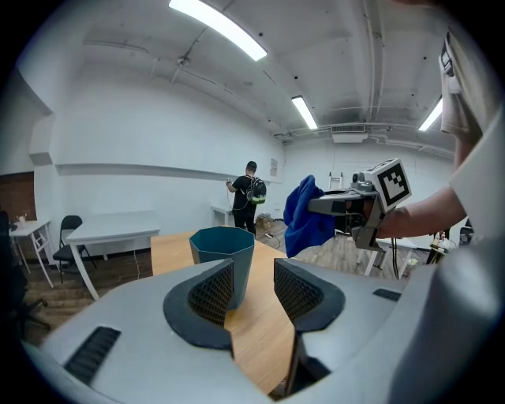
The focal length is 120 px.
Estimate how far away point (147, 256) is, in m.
1.567
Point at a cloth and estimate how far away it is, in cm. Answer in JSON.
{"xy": [307, 218], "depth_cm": 21.8}
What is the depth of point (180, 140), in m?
1.818
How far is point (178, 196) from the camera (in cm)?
204.7
